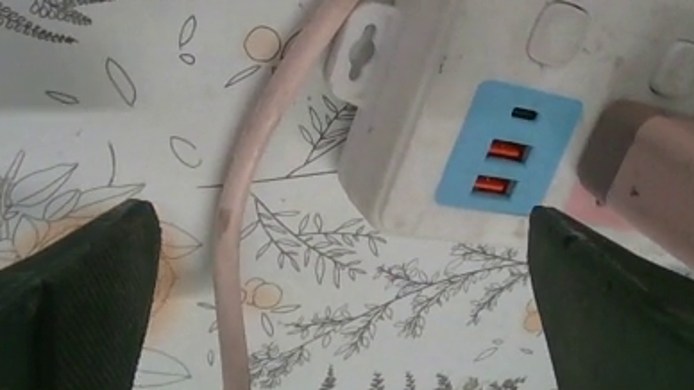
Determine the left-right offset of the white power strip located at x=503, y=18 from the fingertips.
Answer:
0.037 meters to the right
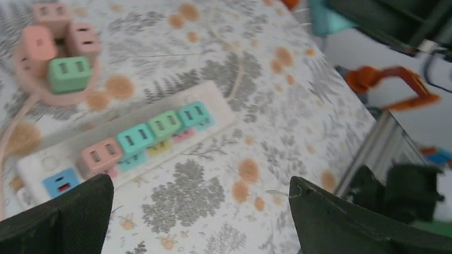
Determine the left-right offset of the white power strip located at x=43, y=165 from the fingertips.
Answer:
0.172 meters to the left
